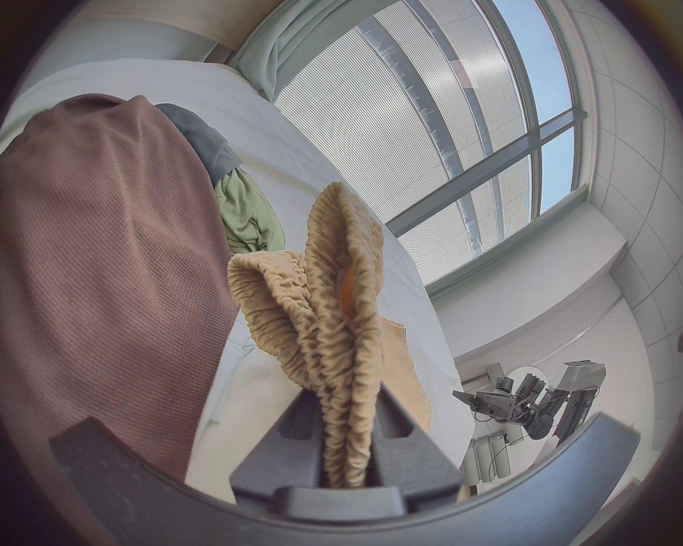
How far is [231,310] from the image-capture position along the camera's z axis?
152 mm

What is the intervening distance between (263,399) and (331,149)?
1.240 meters

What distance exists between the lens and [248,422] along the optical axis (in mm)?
120

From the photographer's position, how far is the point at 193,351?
3.88 inches

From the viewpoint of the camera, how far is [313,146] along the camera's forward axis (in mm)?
812

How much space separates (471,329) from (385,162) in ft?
6.054

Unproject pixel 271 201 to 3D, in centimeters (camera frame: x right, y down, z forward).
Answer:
(-12.3, -12.6, 30.0)

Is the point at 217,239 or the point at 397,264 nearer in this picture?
the point at 217,239

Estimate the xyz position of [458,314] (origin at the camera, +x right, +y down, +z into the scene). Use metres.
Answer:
(1.318, 0.461, 1.835)

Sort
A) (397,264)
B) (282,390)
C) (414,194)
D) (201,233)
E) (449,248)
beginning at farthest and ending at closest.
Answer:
1. (449,248)
2. (414,194)
3. (397,264)
4. (282,390)
5. (201,233)

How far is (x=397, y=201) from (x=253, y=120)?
1.226 meters

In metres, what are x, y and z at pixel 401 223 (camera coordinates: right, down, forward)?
(0.506, -0.423, 1.481)

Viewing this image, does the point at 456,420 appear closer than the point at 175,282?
No

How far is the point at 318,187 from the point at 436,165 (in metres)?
1.159

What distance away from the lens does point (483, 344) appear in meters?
1.549

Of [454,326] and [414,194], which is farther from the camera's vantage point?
[454,326]

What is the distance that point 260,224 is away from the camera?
0.667ft

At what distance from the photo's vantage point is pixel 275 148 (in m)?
0.417

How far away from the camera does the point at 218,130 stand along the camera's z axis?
0.249m

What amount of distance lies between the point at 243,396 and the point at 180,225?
15.4 centimetres

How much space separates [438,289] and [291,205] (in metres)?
2.077

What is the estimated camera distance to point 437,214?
141.0 cm

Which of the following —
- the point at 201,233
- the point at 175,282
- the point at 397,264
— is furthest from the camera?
the point at 397,264
